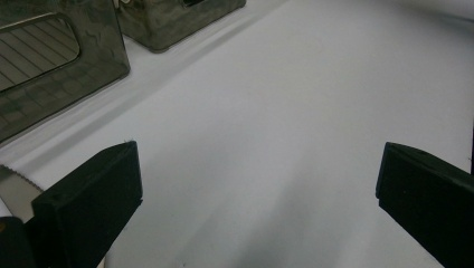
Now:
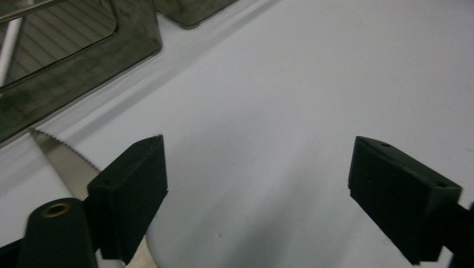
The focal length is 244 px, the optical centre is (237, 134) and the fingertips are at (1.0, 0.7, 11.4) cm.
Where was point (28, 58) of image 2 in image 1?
out of view
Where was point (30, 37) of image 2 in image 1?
out of view
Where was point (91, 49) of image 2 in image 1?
[53, 73]
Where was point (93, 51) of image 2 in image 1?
[56, 75]
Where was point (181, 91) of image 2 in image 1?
[148, 115]
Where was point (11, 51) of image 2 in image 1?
out of view
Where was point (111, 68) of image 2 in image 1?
[74, 92]
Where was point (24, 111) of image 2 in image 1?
out of view
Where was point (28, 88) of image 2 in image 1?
out of view
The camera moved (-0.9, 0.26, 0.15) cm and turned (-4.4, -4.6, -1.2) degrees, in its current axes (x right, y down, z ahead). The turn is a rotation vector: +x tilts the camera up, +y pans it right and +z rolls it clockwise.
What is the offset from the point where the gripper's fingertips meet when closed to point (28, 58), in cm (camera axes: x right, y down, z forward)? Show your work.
Match in image 1: out of view, so can't triangulate
Depth by eye ~ 18.1 cm
Right of the camera ~ -15.7 cm
Down from the camera ~ -5.7 cm
From the fingertips = (right, down, depth) - fingertips = (-15.7, -5.7, 18.1) - (1.0, 0.7, 11.4) = (-16.7, -6.4, 6.7) cm
Is that point where the fingertips would close? no
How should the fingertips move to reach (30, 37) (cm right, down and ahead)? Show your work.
Match in image 1: out of view, so can't triangulate
Depth by eye ~ 19.5 cm
Right of the camera ~ -16.7 cm
Down from the camera ~ -7.9 cm
From the fingertips = (right, down, depth) - fingertips = (-16.7, -7.9, 19.5) - (1.0, 0.7, 11.4) = (-17.7, -8.6, 8.1) cm
Is that point where the fingertips would close? no
